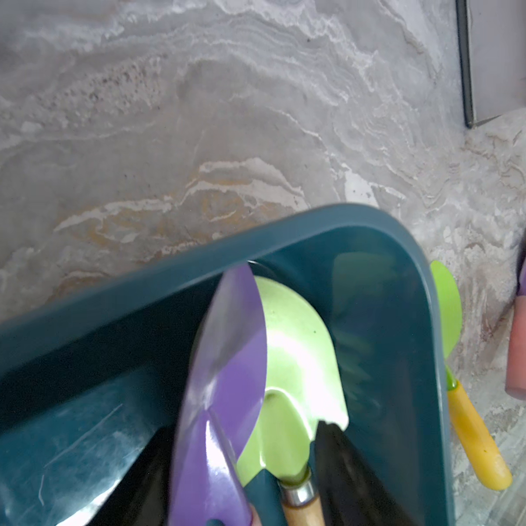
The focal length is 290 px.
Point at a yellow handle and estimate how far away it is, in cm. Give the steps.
Location: (478, 442)
Opposite edges: (450, 390), (501, 489)
Size in pixels = sqrt((501 - 450)^2 + (489 - 390)^2) = 111 px
Physical size ≈ 9.7 cm
Depth = focal length * physical size / size in pixels = 290 * 9.7 / 111 = 25.3 cm
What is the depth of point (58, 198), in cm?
9.8
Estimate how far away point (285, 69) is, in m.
0.140
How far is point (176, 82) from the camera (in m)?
0.114
